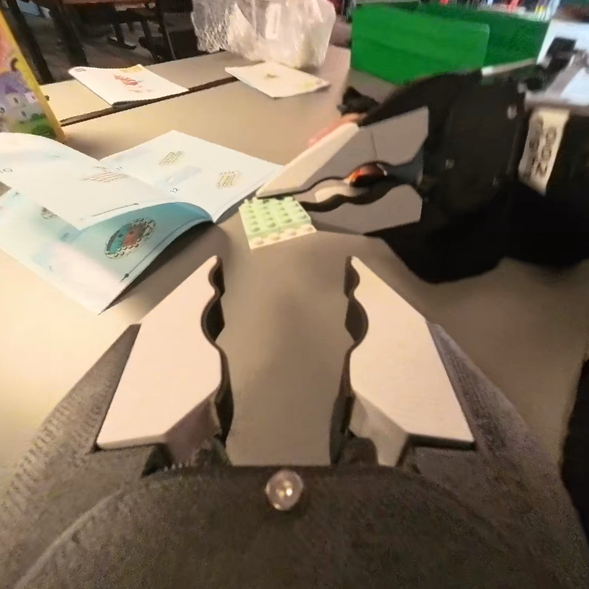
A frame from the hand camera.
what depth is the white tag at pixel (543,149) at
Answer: Estimated at 161 millimeters.
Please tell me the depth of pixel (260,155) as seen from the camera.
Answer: I'd estimate 356 millimeters.
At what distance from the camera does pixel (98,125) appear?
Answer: Estimated at 379 millimeters.
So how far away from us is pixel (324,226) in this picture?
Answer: Depth: 181 millimeters.
